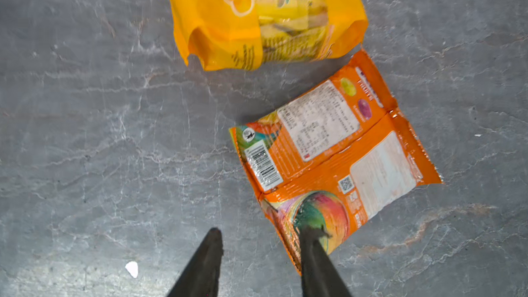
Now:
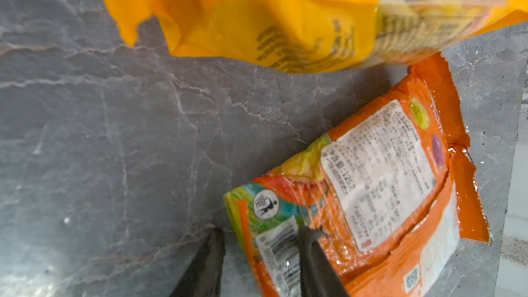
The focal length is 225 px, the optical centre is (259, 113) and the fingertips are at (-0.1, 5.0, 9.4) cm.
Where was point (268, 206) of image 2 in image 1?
[250, 135]
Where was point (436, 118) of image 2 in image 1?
[363, 89]
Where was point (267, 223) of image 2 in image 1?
[249, 143]
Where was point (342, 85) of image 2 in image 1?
[301, 77]
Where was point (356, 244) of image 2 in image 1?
[300, 156]
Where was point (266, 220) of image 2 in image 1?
[249, 142]
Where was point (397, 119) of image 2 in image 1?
[328, 90]
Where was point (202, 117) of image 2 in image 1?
[220, 96]
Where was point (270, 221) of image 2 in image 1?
[251, 142]
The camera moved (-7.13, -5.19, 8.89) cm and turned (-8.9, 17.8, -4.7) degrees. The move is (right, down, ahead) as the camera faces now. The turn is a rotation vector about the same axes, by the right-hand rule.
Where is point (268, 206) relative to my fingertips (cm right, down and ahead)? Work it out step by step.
Same point in image 1: (250, 135)
Lens distortion: small
Corrected for the turn = (250, 135) rotated by (8.9, -17.8, 4.7) degrees = (176, 96)
Parallax in y = 96 - 206 = -110 px
Pixels from centre = 96 - 113 = -17 px
Depth = (focal length * move down - pixels from centre * move ahead) / parallax = (225 * (-5.19) - (-17) * 8.89) / (-110) = (-1167.75 - (-151.13)) / (-110) = -1016.62 / (-110) = 9.2 cm
Right of the camera: about 0.4 cm
Down from the camera: about 3.6 cm
From the fingertips = (right, down, depth) - fingertips = (0.4, 3.6, 9.2) - (-0.1, 5.0, 9.4) = (0.5, -1.4, -0.2) cm
Would closing now pinch that exact spot? maybe
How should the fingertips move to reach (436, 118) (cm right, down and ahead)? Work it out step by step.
Same point in image 1: (363, 89)
Lens distortion: small
Corrected for the turn = (363, 89) rotated by (8.9, -17.8, 4.7) degrees = (291, 62)
Parallax in x = 291 - 436 = -145 px
Pixels from centre = 291 - 259 = 32 px
Depth = (focal length * move right - pixels from centre * move ahead) / parallax = (225 * (-7.13) - 32 * 8.89) / (-145) = (-1604.25 - 284.48) / (-145) = -1888.73 / (-145) = 13.0 cm
Right of the camera = (x - centre x) * depth / focal length = (436 - 259) * 13.0 / 225 = 10.2 cm
Down from the camera = (y - centre y) * depth / focal length = (118 - 113) * 13.0 / 225 = 0.3 cm
From the fingertips = (right, down, depth) - fingertips = (10.2, 0.3, 13.0) - (-0.1, 5.0, 9.4) = (10.3, -4.7, 3.6) cm
Would closing now pinch that exact spot? no
